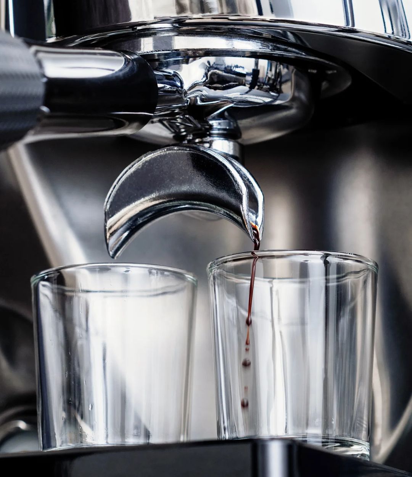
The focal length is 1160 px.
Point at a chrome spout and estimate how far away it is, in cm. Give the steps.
Location: (180, 191)
Edges: (104, 204), (256, 181)
Apparent size = √((256 - 104)² + (204 - 181)²) = 154 px
Physical size ≈ 5.5 cm
Distance from the camera = focal length × physical size / apparent size = 1160 × 5.5 / 154 = 41.4 cm
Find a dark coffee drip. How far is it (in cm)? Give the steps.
Location: (249, 318)
Edges: (243, 408), (255, 225)
Apparent size = √((255 - 243)² + (408 - 225)²) = 183 px
Physical size ≈ 6.4 cm
Distance from the camera = focal length × physical size / apparent size = 1160 × 6.4 / 183 = 40.6 cm
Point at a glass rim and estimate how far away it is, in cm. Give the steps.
Location: (291, 254)
Edges: (210, 262), (377, 264)
Apparent size = √((377 - 210)² + (264 - 262)²) = 167 px
Physical size ≈ 5.8 cm
Distance from the camera = focal length × physical size / apparent size = 1160 × 5.8 / 167 = 40.3 cm
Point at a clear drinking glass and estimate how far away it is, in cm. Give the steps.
Location: (295, 346)
Edges: (282, 251), (308, 442)
Apparent size = √((308 - 282)² + (442 - 251)²) = 193 px
Physical size ≈ 6.7 cm
Distance from the camera = focal length × physical size / apparent size = 1160 × 6.7 / 193 = 40.3 cm
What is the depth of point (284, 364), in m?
0.399
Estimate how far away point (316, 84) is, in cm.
43.6
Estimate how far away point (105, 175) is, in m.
0.502
